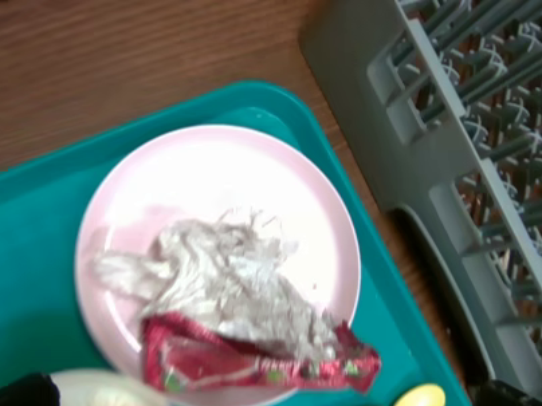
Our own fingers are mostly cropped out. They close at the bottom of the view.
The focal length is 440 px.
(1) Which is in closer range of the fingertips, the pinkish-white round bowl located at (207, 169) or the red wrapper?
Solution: the red wrapper
